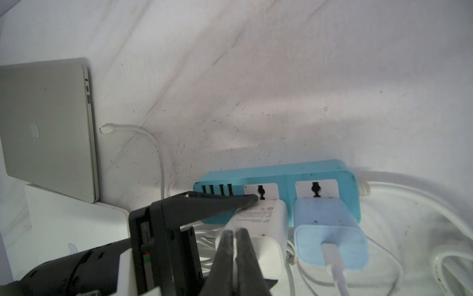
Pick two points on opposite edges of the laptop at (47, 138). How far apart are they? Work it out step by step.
True span ≈ 21.4 cm
Edges: (42, 66), (51, 190)
Apparent span = sqrt((51 - 42)^2 + (190 - 66)^2) = 124 px
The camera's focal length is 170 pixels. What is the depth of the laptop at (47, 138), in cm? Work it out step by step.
Depth = focal length * true span / apparent span = 170 * 21.4 / 124 = 29.3 cm
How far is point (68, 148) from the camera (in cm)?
29.0
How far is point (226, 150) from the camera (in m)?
0.20
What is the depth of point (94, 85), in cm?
26.2
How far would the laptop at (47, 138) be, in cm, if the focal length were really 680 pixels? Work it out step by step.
Depth = focal length * true span / apparent span = 680 * 21.4 / 124 = 117.4 cm
